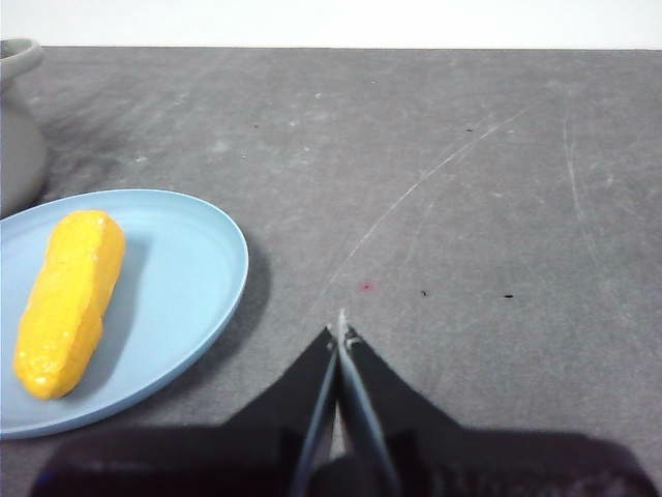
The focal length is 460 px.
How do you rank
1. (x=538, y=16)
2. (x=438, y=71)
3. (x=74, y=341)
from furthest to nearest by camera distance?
(x=538, y=16) > (x=438, y=71) > (x=74, y=341)

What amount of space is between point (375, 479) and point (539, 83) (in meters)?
0.59

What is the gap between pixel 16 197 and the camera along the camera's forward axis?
338 mm

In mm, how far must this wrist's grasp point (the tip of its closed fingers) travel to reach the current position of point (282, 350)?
137

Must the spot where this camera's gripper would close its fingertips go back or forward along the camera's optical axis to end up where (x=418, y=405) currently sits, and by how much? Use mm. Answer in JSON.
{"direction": "back", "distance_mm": 47}

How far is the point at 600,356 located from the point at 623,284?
6.7 cm

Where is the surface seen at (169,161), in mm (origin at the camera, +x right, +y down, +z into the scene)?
(-159, -80, 438)

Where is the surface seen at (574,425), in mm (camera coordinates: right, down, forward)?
(112, 85, 224)

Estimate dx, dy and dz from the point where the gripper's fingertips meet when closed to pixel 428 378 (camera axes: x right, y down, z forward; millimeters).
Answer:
(47, 43, 112)

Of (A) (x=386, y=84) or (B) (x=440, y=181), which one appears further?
(A) (x=386, y=84)

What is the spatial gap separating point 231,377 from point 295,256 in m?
0.10

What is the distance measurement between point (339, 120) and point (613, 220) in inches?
10.99

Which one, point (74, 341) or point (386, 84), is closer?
point (74, 341)

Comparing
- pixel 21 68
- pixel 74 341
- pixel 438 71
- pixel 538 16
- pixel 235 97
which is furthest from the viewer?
pixel 538 16

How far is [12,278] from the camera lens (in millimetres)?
305

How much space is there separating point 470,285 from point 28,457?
253mm

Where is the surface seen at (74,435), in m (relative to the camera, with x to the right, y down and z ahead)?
(-0.126, 0.090, 0.223)

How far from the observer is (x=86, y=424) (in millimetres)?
213

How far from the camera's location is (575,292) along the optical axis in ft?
0.96

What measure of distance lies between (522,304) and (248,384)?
0.17 metres

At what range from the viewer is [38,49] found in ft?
1.05

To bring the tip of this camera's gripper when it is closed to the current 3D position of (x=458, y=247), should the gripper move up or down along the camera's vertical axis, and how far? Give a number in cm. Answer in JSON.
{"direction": "up", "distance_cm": 2.5}

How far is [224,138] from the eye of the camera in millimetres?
474

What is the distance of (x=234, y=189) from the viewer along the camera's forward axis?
398 mm

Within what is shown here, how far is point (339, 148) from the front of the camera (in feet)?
1.48

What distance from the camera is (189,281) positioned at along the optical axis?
11.87 inches

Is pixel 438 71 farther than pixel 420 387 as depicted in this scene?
Yes
